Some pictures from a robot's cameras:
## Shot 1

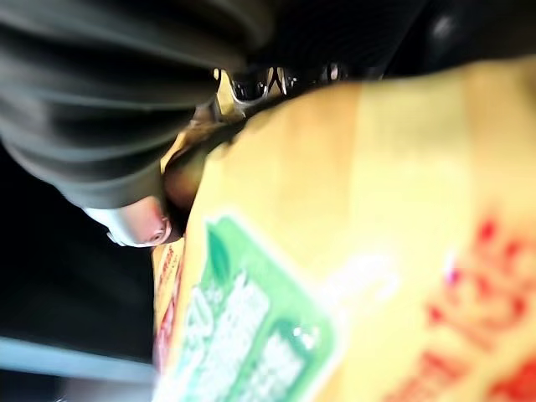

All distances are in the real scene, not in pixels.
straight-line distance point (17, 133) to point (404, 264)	3.9 inches
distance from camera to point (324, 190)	3.1 inches
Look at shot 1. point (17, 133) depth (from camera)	2.4 inches
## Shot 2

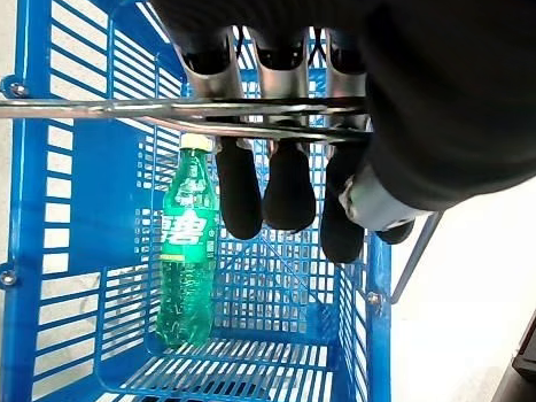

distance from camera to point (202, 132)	4.8 inches
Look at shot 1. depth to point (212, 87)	2.9 inches
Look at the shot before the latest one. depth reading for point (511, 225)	2.7 inches
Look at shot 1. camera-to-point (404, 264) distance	2.6 inches
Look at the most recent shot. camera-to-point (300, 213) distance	5.1 inches
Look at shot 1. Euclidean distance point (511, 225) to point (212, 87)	3.5 inches
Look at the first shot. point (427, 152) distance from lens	2.7 inches
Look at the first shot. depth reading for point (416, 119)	2.8 inches
